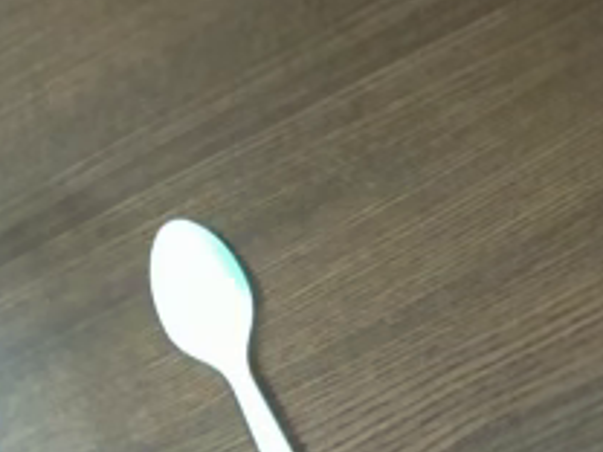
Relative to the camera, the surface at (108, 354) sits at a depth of 37.4 centimetres.
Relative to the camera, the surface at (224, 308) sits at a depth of 36.7 centimetres.
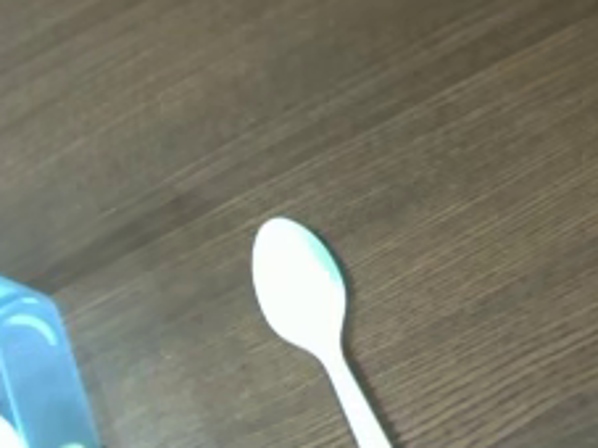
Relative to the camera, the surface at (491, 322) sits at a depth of 34.6 centimetres.
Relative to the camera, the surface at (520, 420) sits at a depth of 33.3 centimetres.
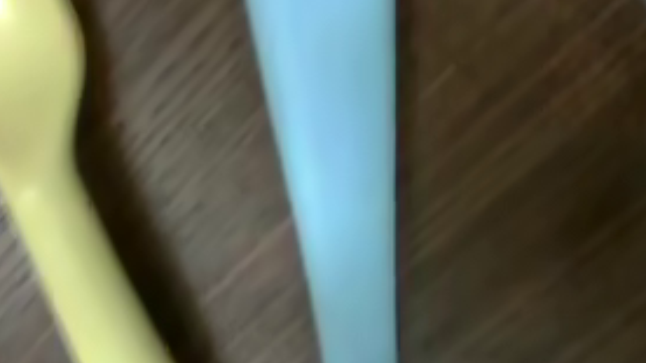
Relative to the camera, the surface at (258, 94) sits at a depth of 11.8 centimetres.
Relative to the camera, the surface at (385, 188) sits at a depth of 11.5 centimetres.
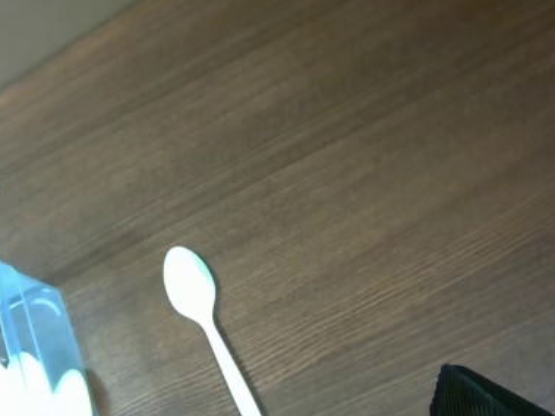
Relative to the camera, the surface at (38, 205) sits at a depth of 41.0 centimetres.
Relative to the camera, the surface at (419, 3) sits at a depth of 43.0 centimetres.
